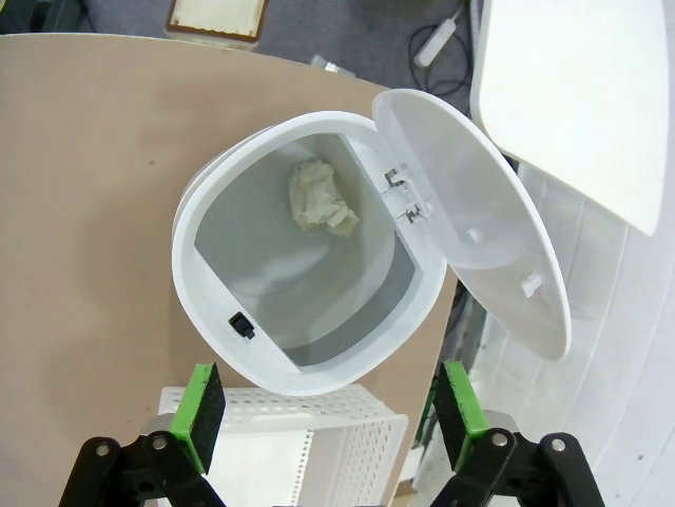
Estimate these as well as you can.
The surface at [522, 137] sits 391 millimeters from the camera.
The scene depth at the surface at [425, 386] is 411 millimeters.
For the surface at [521, 411] versus the surface at [582, 151], closer to the camera is the surface at [582, 151].
Going straight from the surface at [582, 151] to the surface at [650, 182] covers 287 millimeters.
